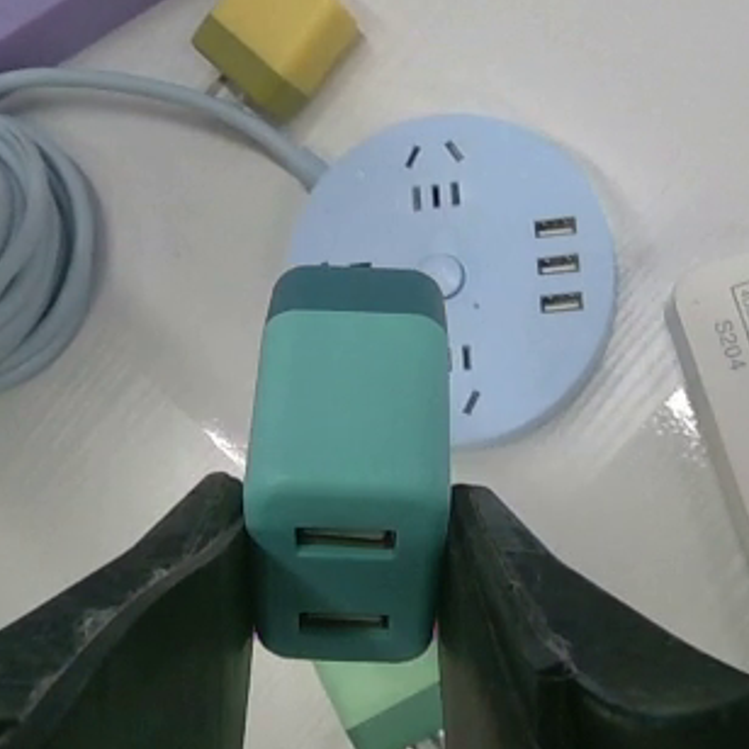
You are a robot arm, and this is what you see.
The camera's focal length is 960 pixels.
Operator: If this photo were mirrored left-to-right, would the teal plug located at 351,421 appear on the right or left of the round blue socket block located at 475,203?
Robot: Right.
Operator: If the teal plug located at 351,421 rolls and bumps the round blue socket block located at 475,203, does the round blue socket block located at 475,203 get pushed left or right as the camera sees it?
Robot: Right.
